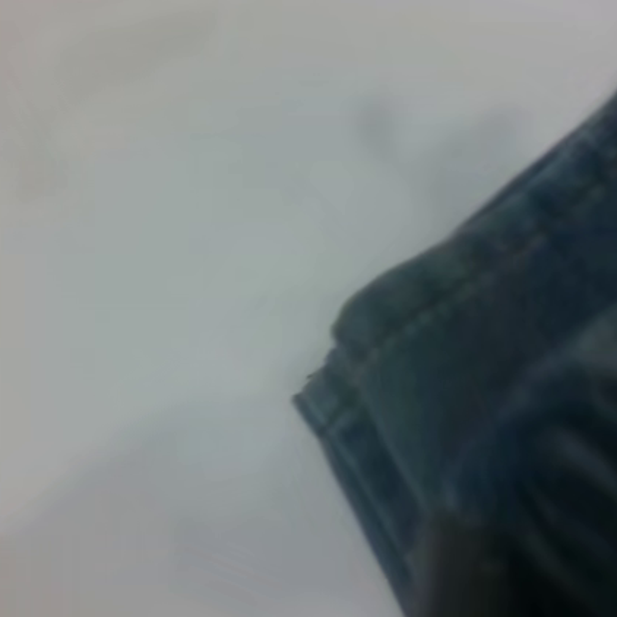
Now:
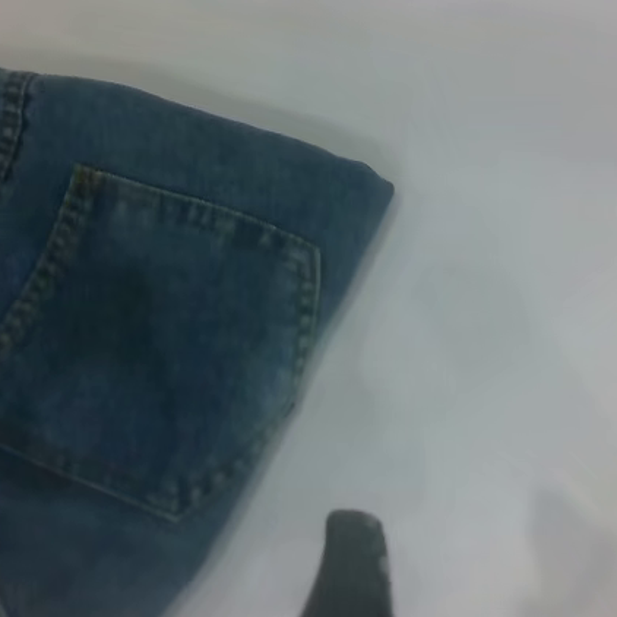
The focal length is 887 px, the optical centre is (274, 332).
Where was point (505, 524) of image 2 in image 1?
out of view
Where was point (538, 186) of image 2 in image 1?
out of view
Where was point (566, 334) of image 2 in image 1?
out of view
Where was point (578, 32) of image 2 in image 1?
out of view
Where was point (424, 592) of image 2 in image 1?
out of view
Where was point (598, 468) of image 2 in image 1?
out of view
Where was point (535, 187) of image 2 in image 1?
out of view
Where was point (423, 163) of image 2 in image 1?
out of view
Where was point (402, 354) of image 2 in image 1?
out of view
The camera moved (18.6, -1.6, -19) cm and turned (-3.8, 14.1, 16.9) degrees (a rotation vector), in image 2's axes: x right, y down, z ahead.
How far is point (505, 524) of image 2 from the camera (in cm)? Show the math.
Same point in image 1: out of view, so can't triangulate
Depth by eye ≈ 34.4 cm
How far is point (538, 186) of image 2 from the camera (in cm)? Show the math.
Same point in image 1: out of view, so can't triangulate
Depth by eye ≈ 36.4 cm
